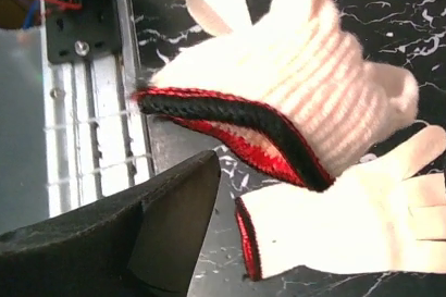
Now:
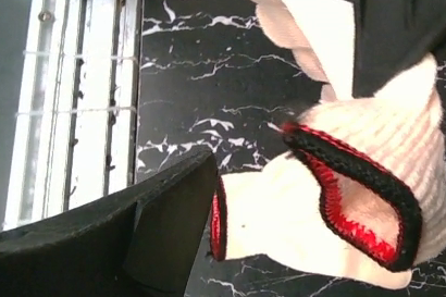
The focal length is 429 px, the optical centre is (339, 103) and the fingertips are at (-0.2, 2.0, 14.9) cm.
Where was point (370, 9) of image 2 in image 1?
out of view
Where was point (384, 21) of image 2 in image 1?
out of view
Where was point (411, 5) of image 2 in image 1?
out of view
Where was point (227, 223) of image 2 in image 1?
[257, 242]
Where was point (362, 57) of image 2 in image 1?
out of view
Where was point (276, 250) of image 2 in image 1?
[313, 258]
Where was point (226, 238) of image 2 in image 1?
[259, 257]
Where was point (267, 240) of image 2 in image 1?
[301, 250]
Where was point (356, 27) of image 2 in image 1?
out of view
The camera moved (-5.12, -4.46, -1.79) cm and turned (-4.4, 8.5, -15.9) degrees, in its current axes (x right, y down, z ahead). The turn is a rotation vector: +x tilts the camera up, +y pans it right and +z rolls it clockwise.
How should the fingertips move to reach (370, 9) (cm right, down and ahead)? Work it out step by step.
In image 1: out of view, so can't triangulate
Depth ≈ 16.8 cm
Right of the camera = (x − centre x) × depth / focal length = (370 − 339) × 16.8 / 429 = 1.2 cm
Down from the camera = (y − centre y) × depth / focal length = (9 − 103) × 16.8 / 429 = -3.7 cm
Offset = (right, down, depth) − fingertips = (1.2, -3.7, 16.8) − (-0.2, 2.0, 14.9) = (1.4, -5.7, 1.9) cm
Would closing now pinch that exact spot? no
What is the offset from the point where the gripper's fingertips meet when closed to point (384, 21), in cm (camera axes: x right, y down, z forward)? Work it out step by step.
In image 1: out of view, so can't triangulate
Depth ≈ 16.5 cm
Right of the camera = (x − centre x) × depth / focal length = (384 − 339) × 16.5 / 429 = 1.7 cm
Down from the camera = (y − centre y) × depth / focal length = (21 − 103) × 16.5 / 429 = -3.2 cm
Offset = (right, down, depth) − fingertips = (1.7, -3.2, 16.5) − (-0.2, 2.0, 14.9) = (1.9, -5.2, 1.6) cm
Would closing now pinch that exact spot? no
